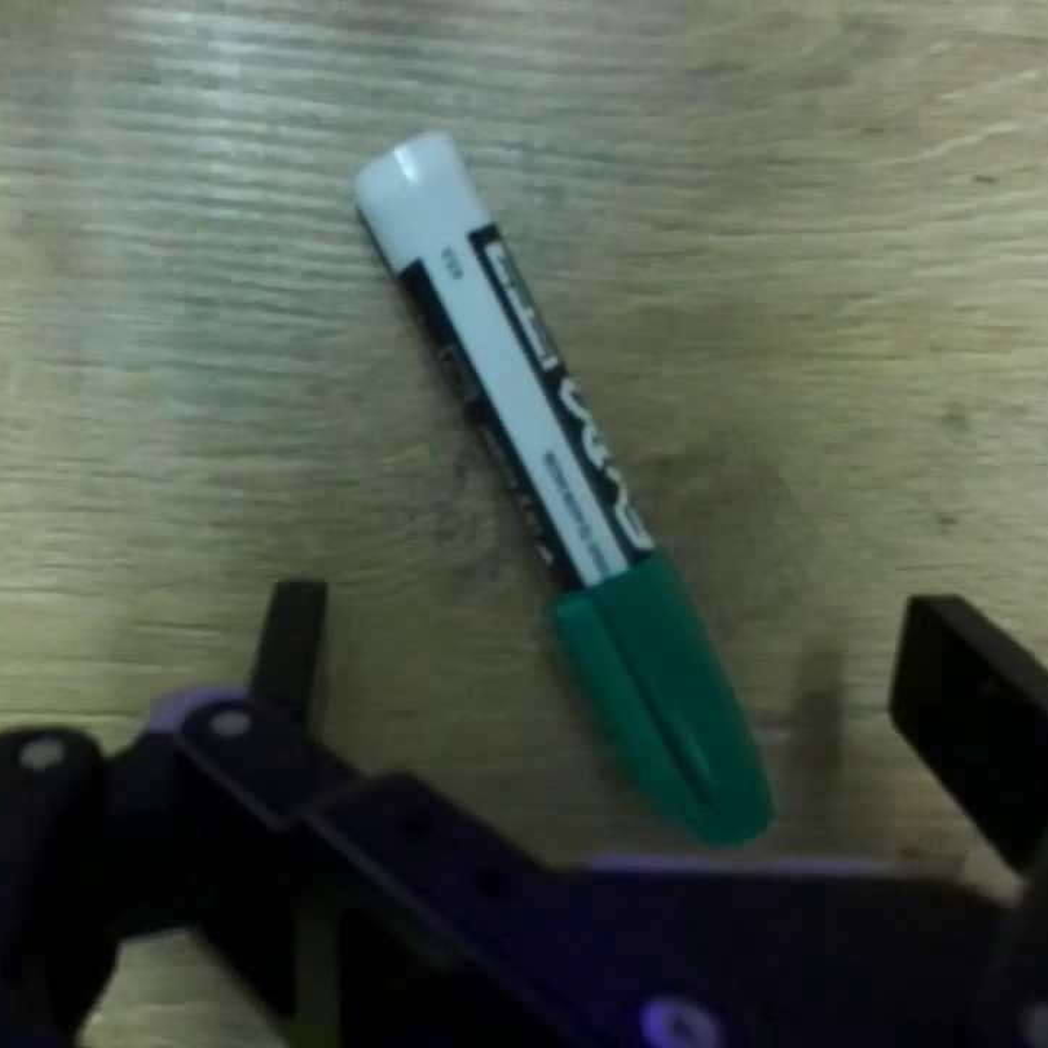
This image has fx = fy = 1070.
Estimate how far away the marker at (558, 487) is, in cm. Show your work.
Real size: about 12.6 cm
Endpoints: (395, 146), (731, 845)
Size in pixels = sqrt((731 - 395)^2 + (845 - 146)^2) = 776 px
Depth = focal length * real size / size in pixels = 1070 * 12.6 / 776 = 17.4 cm
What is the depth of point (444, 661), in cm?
19.1
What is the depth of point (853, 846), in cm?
19.6
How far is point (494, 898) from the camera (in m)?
0.083
